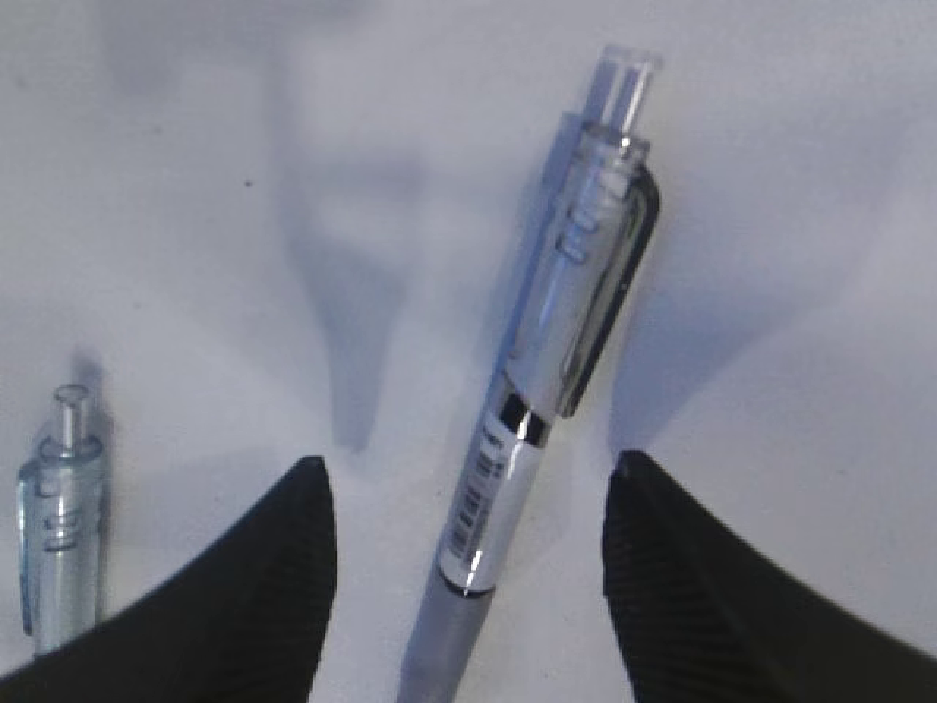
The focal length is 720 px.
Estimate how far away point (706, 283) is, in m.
0.118
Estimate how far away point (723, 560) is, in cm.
8.4
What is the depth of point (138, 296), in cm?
12.6
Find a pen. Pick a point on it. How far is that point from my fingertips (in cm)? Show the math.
Where the fingertips would meet: pixel (464, 474), depth ~ 12.1 cm
Pen: pixel (603, 208), depth ~ 10.6 cm
Ahead = object depth - fingertip depth = 10.6 - 12.1 = -1.5 cm
Right of the fingertips ~ 2.1 cm
Down from the fingertips ~ -4.2 cm
Distance = sqrt(ahead**2 + right**2 + down**2) = sqrt((-1.5)**2 + 2.1**2 + (-4.2)**2) = 4.9 cm
